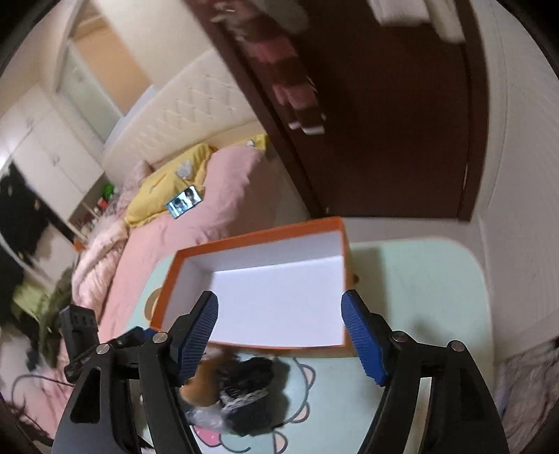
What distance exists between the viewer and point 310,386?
6.85 inches

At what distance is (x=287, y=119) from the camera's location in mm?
598

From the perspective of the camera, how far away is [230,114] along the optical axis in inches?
29.09

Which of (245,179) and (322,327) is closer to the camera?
(322,327)

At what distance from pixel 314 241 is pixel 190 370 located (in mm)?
196

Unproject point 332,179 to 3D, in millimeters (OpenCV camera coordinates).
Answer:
(224, -247, 866)

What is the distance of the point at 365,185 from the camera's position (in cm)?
82.4

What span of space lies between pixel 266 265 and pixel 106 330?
0.781 metres

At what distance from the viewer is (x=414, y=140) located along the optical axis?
1.827ft

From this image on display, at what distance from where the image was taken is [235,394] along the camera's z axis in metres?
0.153

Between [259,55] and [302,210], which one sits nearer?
[259,55]

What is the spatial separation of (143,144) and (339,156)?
1147 mm

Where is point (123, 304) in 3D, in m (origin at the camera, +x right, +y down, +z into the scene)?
(-0.570, 0.242, 0.609)

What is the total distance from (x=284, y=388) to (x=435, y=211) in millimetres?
924

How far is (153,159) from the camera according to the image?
1158 millimetres

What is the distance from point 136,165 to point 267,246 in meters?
1.430

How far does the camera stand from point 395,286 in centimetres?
20.2

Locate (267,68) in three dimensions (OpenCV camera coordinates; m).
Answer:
(-0.032, -0.480, 0.469)

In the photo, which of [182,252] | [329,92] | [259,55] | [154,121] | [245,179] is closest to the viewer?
[182,252]

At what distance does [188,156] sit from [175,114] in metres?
0.241

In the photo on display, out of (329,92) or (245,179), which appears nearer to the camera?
(329,92)

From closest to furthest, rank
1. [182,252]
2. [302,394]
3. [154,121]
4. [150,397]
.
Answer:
[150,397]
[302,394]
[182,252]
[154,121]

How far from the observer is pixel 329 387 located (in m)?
0.166
